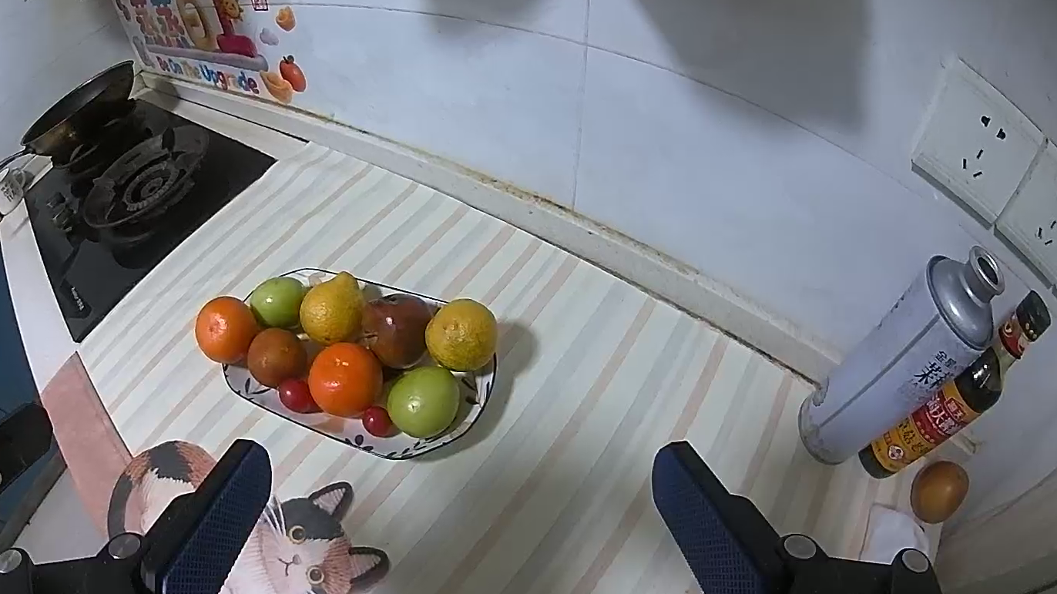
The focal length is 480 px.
<question>Where should a text box go to avoid covering the brown fruit at <276, 358>, left or right?</question>
<answer>right</answer>
<question>Pulling a string tight with the yellow fruit at <461, 337> as the anchor and the brown fruit at <276, 358> as the far end, which way does it stretch in the image, right or left?</question>
<answer>left</answer>
